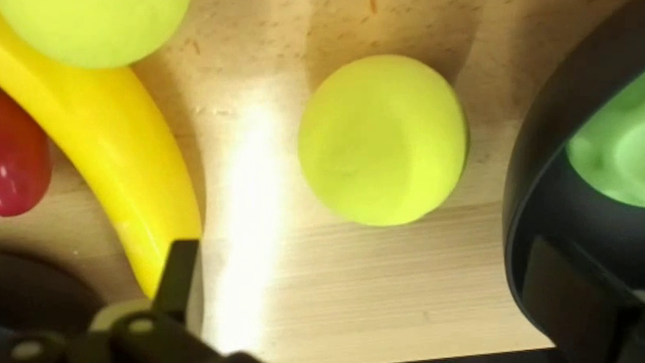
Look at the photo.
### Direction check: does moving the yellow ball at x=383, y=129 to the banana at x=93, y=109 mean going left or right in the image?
Left.

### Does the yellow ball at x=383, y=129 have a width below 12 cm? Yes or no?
Yes.

